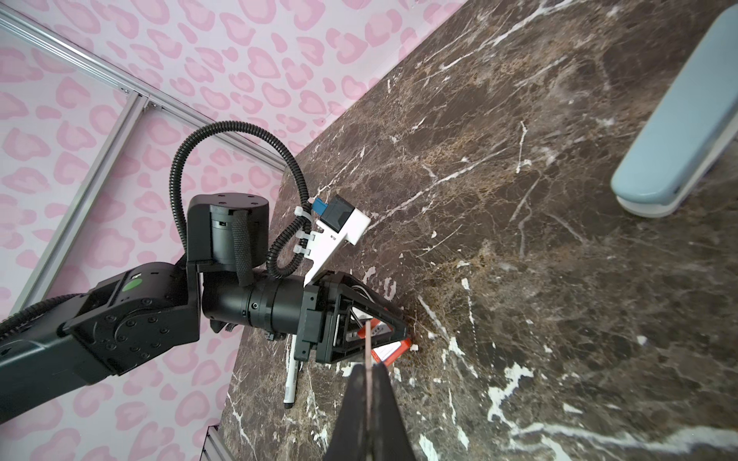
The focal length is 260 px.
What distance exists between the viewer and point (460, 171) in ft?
1.000

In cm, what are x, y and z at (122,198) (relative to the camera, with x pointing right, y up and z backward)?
(-59.6, 7.5, -62.9)

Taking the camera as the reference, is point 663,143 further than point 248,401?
No

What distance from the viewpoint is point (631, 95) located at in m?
0.202

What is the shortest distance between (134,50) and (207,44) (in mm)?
194

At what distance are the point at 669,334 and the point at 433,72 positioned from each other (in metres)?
0.390

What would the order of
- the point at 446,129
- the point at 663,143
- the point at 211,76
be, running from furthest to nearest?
the point at 211,76, the point at 446,129, the point at 663,143

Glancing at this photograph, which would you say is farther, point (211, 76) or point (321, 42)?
point (211, 76)

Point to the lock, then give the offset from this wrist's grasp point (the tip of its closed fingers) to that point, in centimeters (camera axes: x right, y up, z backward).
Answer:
(389,347), offset (2.5, -6.3, -17.8)

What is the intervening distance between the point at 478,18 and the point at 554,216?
1.000 ft

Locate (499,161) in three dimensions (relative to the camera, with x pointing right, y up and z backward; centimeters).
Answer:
(13.8, 6.9, -27.0)

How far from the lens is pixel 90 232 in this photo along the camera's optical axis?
0.582 meters

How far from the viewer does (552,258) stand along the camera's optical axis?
0.208 meters

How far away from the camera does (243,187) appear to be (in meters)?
0.823

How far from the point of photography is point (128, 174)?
644mm

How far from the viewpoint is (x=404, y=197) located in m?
0.363

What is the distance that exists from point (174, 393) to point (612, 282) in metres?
0.846

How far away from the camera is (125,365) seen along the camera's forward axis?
0.213m
